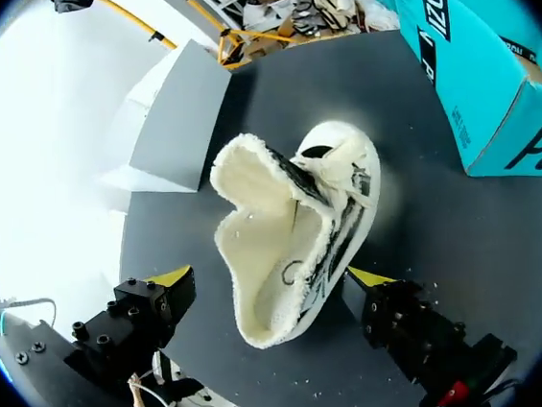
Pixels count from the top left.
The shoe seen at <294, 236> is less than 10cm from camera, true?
No

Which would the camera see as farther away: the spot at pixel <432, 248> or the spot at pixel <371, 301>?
The spot at pixel <432, 248>

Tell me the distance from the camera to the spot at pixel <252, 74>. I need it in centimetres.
36.1cm

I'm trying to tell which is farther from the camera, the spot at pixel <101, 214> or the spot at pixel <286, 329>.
The spot at pixel <101, 214>

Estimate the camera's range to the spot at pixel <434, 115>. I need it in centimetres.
17.5cm

